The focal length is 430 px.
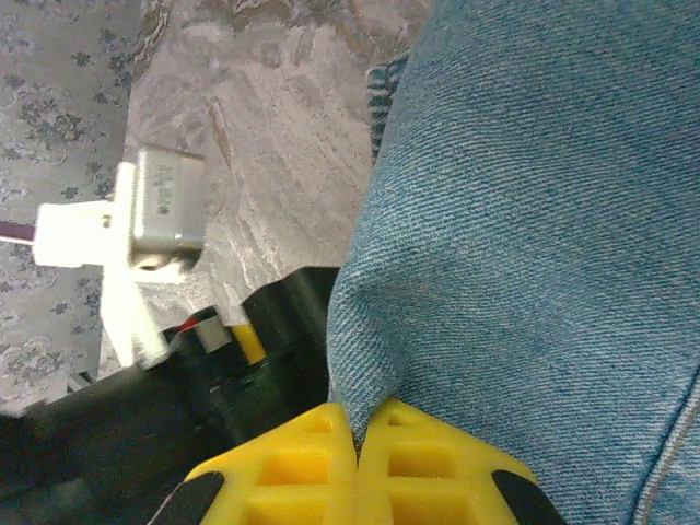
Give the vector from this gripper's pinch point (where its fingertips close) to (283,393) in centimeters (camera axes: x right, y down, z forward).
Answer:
(-2.1, 0.2, 3.1)

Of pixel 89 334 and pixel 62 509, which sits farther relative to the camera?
pixel 89 334

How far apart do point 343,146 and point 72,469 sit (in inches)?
7.42

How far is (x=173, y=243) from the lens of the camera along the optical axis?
0.145 metres

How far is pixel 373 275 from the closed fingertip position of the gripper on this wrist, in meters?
0.033

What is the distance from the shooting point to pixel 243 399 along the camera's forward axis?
0.114 m

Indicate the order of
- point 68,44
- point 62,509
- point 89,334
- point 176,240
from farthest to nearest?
point 89,334
point 68,44
point 176,240
point 62,509

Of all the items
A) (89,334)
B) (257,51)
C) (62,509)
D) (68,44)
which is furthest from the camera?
(89,334)

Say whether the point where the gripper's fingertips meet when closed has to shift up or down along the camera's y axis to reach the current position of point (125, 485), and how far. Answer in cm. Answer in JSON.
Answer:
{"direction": "down", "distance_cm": 2.4}

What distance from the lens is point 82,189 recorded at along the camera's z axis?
0.392 m

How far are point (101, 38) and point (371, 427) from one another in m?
0.425

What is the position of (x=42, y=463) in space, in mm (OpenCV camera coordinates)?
(-79, 51, 108)

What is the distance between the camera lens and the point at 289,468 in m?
0.072

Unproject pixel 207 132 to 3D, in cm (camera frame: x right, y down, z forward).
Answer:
(-10.1, -9.1, 29.9)

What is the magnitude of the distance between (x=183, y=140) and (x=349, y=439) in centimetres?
29.5

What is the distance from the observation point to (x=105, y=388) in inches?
4.98

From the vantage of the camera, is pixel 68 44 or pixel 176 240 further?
pixel 68 44

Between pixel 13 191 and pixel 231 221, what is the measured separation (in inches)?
8.17

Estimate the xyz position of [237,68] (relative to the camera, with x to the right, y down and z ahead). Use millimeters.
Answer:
(-74, -127, 278)

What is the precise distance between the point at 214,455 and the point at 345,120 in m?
0.180

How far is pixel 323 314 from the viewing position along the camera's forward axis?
0.132 metres

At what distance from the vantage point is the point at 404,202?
0.097 meters

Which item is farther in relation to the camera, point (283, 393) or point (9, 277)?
point (9, 277)

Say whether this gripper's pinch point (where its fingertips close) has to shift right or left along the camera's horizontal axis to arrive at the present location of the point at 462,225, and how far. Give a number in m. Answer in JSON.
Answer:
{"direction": "right", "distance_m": 0.024}

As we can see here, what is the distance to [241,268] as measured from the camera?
29.1 cm

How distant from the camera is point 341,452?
69mm
